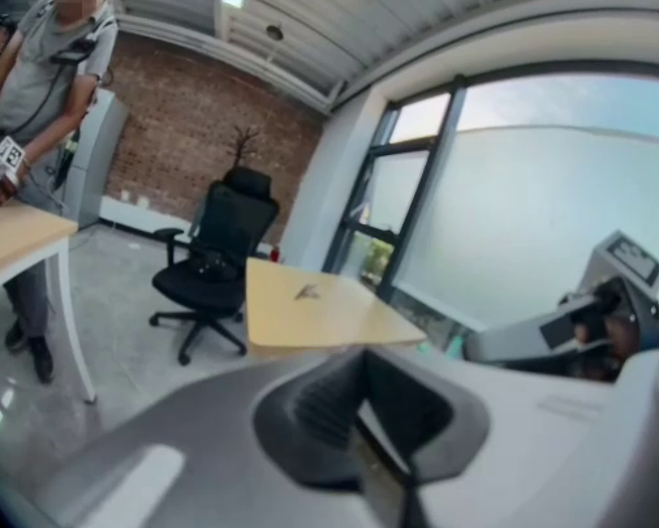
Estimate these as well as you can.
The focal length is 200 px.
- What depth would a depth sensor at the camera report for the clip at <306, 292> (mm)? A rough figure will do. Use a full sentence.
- The clip at <306, 292> lies at roughly 761 millimeters from the camera.
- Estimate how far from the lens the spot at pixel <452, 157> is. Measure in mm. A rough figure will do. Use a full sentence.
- The picture puts the spot at pixel <452, 157> at a depth of 1142 millimeters.
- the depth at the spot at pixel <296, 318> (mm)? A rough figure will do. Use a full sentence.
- The camera sees the spot at pixel <296, 318> at a depth of 565 millimeters.
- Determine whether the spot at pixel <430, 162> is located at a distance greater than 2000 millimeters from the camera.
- Nope.
